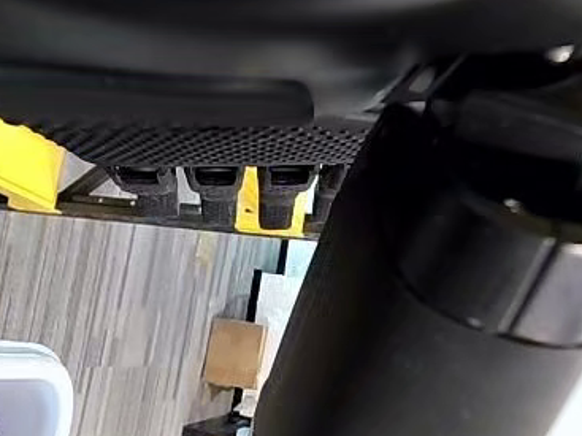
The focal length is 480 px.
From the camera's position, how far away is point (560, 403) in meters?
0.066

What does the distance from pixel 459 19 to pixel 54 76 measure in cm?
4.5

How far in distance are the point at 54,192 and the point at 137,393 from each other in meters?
0.799

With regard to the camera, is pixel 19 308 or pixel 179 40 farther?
pixel 19 308

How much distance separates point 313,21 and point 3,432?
0.454m

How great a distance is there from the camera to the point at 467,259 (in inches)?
2.25

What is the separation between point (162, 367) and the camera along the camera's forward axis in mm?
1386

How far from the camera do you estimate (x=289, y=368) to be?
7.5cm

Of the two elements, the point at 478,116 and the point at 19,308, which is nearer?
the point at 478,116

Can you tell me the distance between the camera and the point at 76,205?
71.1 cm

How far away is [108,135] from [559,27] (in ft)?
0.241

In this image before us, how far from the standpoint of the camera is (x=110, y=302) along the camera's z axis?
1.130 m

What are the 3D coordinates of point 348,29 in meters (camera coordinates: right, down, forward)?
(0.006, -0.019, 0.052)

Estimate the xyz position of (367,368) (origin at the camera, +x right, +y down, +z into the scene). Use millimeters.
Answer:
(10, 21, 65)

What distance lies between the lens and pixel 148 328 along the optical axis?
1.297 metres

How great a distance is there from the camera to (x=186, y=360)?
152.2 cm

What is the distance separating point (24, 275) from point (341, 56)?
98.3 centimetres

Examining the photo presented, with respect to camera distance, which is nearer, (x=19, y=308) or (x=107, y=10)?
(x=107, y=10)

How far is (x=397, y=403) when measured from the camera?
0.211ft

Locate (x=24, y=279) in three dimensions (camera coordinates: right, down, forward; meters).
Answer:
(-0.514, 0.121, 0.881)

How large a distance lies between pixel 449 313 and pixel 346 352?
1.5 centimetres
